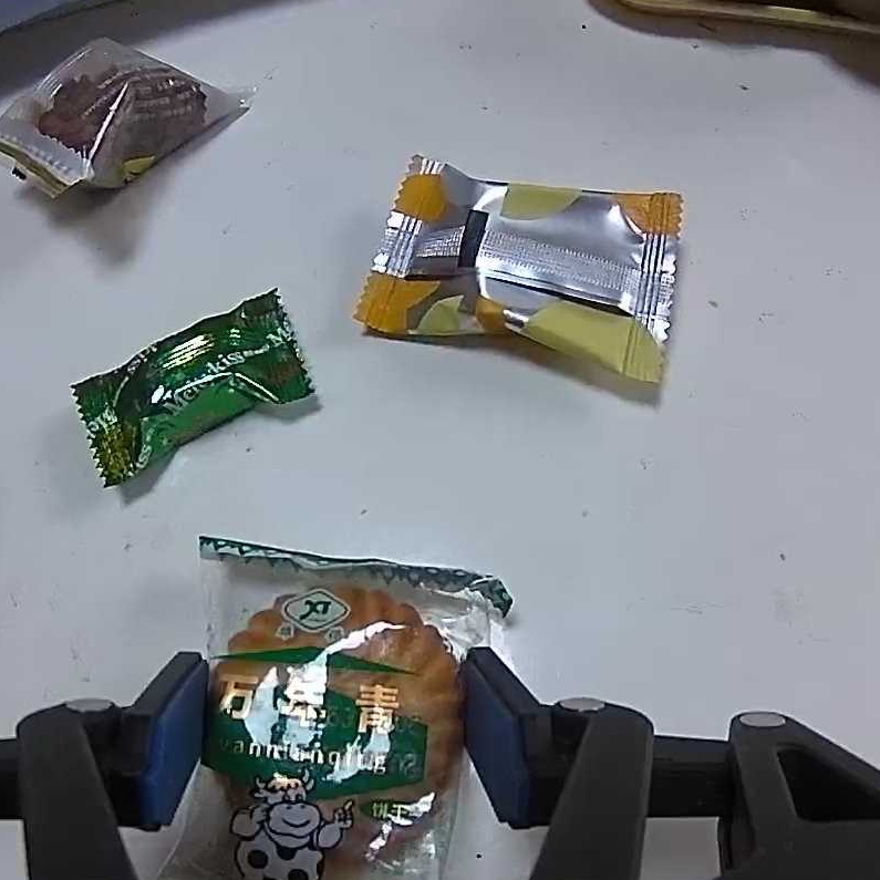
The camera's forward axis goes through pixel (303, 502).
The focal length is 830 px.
> x, y, z in m of the green candy relative to the camera (x right, y down, z forward)?
(-0.034, -0.020, 0.196)
> Assuming the axes x right, y down, z forward, what is the location of the yellow-silver packet in m relative to the camera?
(0.046, -0.049, 0.191)
